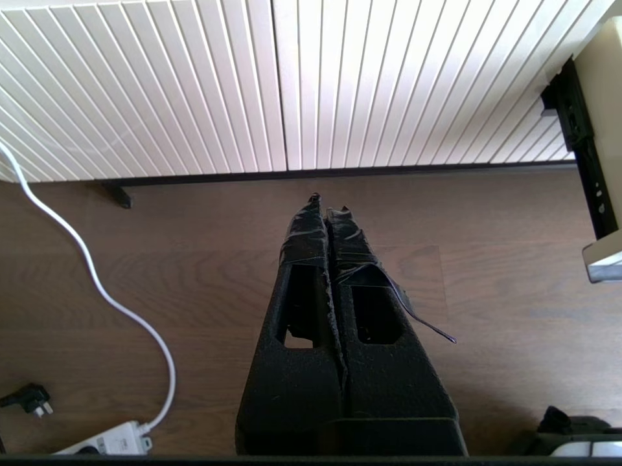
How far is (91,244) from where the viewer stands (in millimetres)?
708

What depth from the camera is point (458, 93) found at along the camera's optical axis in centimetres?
50.1

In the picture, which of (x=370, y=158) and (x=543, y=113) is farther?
(x=370, y=158)

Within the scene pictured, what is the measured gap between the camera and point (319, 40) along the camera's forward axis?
40.8 cm

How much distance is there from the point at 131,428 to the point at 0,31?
524 millimetres

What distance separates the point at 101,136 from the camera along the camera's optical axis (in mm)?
526

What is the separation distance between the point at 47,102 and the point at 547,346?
2.550 ft

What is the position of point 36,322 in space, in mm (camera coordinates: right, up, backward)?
(-456, -149, -664)

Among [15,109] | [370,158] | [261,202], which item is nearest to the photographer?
[15,109]

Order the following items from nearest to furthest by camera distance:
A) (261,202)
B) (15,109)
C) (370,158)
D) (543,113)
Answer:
(15,109) < (543,113) < (370,158) < (261,202)

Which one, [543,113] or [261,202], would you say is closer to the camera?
[543,113]

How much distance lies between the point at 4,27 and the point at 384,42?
0.353 meters

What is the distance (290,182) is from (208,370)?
355 millimetres

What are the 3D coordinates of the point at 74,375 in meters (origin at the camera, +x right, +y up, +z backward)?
(-0.375, -0.225, -0.636)

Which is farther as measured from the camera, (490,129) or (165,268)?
(165,268)

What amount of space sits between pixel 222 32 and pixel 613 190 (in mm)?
410

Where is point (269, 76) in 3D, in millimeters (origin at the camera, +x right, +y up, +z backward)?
(-45, 167, -449)

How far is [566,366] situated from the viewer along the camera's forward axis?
26.41 inches

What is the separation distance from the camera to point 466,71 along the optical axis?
46.7cm

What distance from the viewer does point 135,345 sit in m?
0.654

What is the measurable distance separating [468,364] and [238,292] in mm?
381

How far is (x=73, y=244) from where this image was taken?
0.710m

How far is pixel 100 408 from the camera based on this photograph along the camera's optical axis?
2.032ft
